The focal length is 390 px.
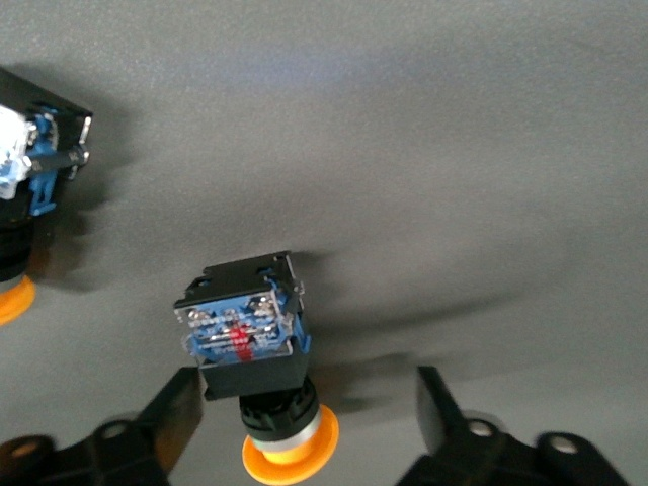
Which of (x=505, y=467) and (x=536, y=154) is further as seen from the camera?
(x=536, y=154)

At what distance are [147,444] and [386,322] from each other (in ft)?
0.298

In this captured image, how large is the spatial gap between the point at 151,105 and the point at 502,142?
4.44 inches

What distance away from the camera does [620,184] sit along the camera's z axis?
0.130 metres

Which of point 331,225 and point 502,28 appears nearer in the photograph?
point 502,28

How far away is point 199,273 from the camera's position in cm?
14.8

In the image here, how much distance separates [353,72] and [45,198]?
10.3cm

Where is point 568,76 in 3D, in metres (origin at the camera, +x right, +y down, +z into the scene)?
(0.073, -0.051, 0.117)

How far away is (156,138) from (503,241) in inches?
4.89

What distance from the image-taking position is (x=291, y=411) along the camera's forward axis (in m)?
0.139

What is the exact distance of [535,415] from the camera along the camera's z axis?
0.172m

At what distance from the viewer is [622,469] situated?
185 mm

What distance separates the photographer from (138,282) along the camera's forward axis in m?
0.150

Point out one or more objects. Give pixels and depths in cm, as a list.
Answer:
- yellow-capped button (249, 339): 12.7 cm

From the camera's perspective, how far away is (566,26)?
11.1 cm

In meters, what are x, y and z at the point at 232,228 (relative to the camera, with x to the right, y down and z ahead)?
(-0.034, -0.006, 0.140)

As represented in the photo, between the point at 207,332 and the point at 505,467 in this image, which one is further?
the point at 207,332

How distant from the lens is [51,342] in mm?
163
